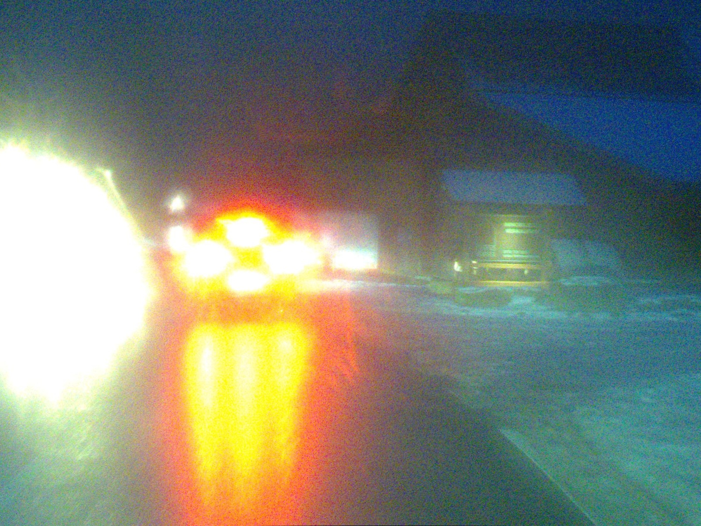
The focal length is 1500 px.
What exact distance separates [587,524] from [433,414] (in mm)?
4734

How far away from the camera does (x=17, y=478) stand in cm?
906

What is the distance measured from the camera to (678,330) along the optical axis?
22.9m

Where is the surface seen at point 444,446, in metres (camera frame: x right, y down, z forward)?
(0.66, 1.28, 10.57)

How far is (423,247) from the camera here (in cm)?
5321

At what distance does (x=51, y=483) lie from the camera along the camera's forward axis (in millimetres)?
9244

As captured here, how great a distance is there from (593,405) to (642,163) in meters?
22.5

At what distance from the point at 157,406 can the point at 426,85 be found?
41.5 metres

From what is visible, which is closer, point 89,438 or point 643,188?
point 89,438

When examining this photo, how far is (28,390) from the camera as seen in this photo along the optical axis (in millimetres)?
13919

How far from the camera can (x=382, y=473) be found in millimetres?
9469

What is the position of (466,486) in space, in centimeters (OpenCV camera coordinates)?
(70, 134, 903)

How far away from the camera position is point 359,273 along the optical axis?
182ft

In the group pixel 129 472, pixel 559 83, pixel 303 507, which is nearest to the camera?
pixel 303 507

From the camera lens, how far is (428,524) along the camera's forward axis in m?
7.91

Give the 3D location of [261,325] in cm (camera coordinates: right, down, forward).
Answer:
(-152, 107, 2572)

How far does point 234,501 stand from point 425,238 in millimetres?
44758

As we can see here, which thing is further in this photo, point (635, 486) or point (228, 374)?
point (228, 374)

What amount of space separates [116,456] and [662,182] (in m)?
25.1

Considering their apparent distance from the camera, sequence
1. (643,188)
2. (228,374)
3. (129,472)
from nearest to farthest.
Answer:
1. (129,472)
2. (228,374)
3. (643,188)

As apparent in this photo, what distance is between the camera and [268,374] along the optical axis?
25.8 m

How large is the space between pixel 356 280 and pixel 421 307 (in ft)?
91.1

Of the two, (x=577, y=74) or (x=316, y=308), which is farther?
(x=577, y=74)
